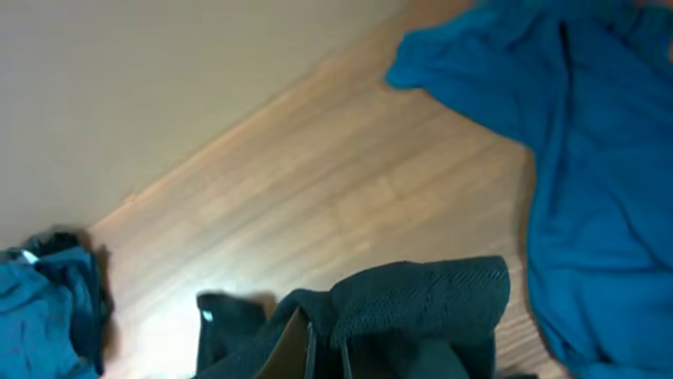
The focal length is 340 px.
The spot at (x=387, y=79) vs the spot at (x=513, y=233), which is nearer the lens?
spot at (x=513, y=233)

Tell me how far into the scene the spot at (x=660, y=226) sits, measured from the camera. Give it in centimetres. Leave out the unit.
39.9

Tell me the distance from the camera to the spot at (x=392, y=104). Give it in centimetres. Leave out the unit.
60.9

Find the distance between the spot at (x=207, y=310) and the camera. Give it in centimetres. Leave out the unit.
56.8

